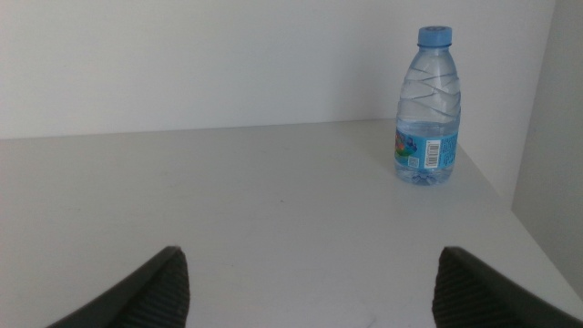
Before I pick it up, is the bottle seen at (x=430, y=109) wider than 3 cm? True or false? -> true
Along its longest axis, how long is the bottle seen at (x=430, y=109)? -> about 0.164 m
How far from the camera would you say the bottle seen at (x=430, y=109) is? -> about 0.421 m
